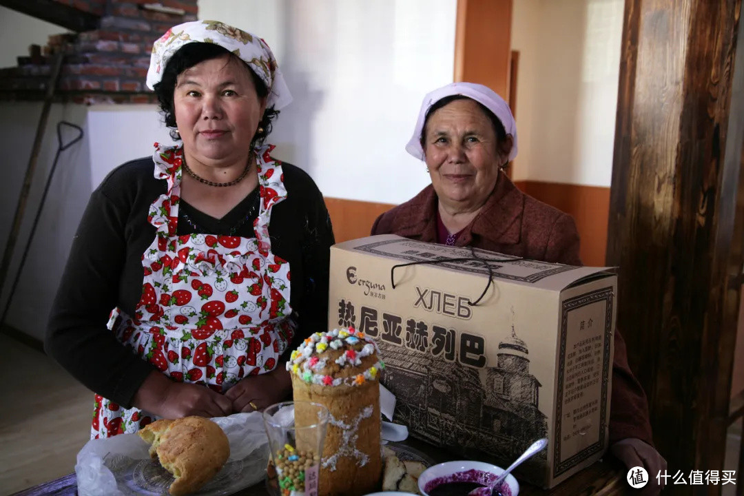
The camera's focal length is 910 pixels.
How far away does the woman in strawberry apron located at (x=198, y=250) sit from the point where this was shot?
=> Around 1.53 m.
closest to cam between the cardboard bread box located at (x=485, y=348) and the strawberry print apron located at (x=204, y=299)?
=> The cardboard bread box.
Give me the range from the camera to the brown jacket located at (x=532, y=243).
=> Around 1.65 m.
Is the surface at (x=202, y=226) more remote from the camera than the surface at (x=557, y=349)?
=> Yes.
I want to know how far the strawberry print apron located at (x=204, y=299) is from the brown jacket located at (x=532, y=243).
=> Around 0.59 m.
What is the distance between the camera and the surface at (x=703, y=301)?
=> Around 2.02 m.
What's the depth of the surface at (x=119, y=224) in this frame?
=> Around 1.52 m.
